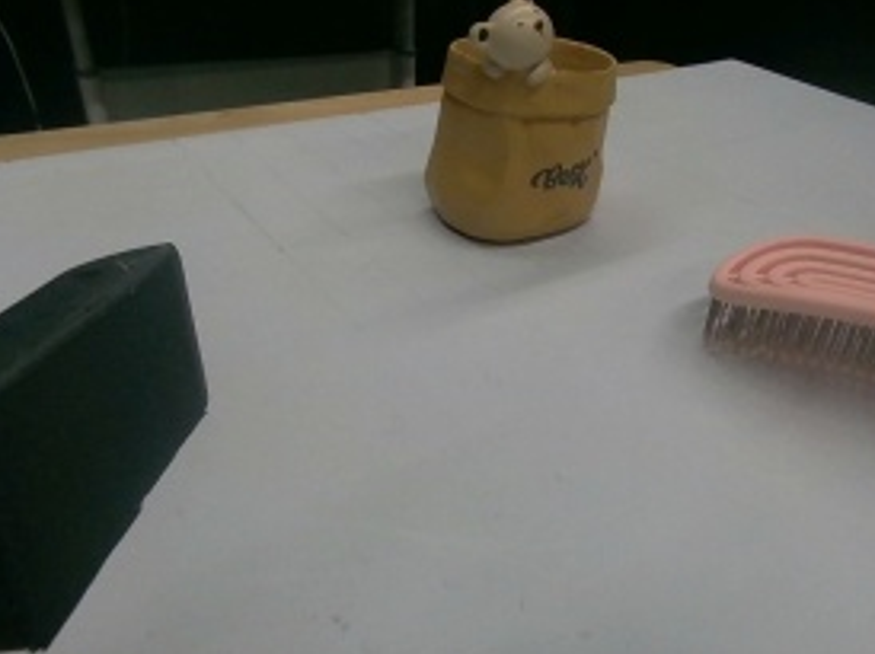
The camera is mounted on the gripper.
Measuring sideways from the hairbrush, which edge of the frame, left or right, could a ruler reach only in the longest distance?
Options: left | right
left
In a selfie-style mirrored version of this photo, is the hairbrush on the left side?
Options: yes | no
yes
